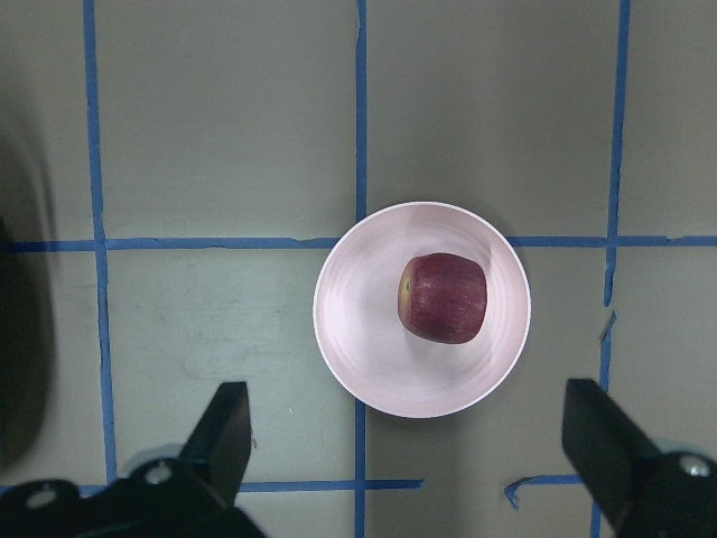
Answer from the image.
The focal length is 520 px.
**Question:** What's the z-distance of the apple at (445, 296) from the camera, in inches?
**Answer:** Approximately 16.2 inches

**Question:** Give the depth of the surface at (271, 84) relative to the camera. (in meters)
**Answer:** Approximately 0.470 meters

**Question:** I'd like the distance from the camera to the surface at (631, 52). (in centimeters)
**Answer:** Approximately 48.0 centimeters

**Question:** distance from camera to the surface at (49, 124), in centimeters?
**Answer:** Approximately 46.6 centimeters

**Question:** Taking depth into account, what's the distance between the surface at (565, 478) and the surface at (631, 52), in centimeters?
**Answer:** Approximately 41.4 centimeters

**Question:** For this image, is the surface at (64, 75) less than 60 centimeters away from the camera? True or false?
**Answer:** True

